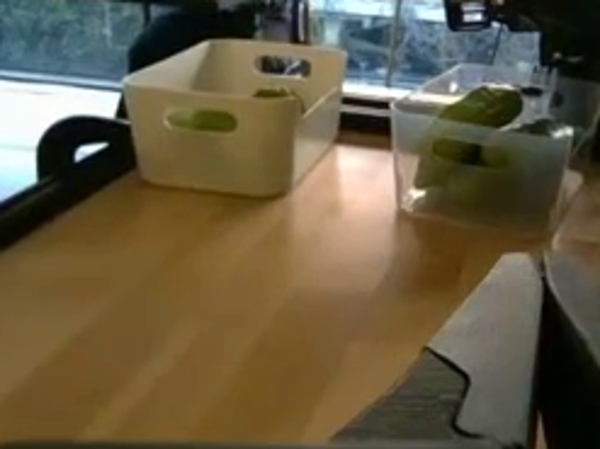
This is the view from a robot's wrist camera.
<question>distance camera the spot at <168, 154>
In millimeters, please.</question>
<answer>That's 640 millimeters.</answer>
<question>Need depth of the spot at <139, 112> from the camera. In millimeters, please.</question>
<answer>About 633 millimeters.</answer>
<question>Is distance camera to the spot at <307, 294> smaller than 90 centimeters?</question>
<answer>yes</answer>
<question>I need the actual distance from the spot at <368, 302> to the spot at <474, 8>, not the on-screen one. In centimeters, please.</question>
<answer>Roughly 25.3 centimeters.</answer>
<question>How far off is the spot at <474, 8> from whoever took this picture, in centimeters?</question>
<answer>Close to 58.3 centimeters.</answer>
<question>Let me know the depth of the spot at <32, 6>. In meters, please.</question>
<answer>I'd say 3.785 meters.</answer>
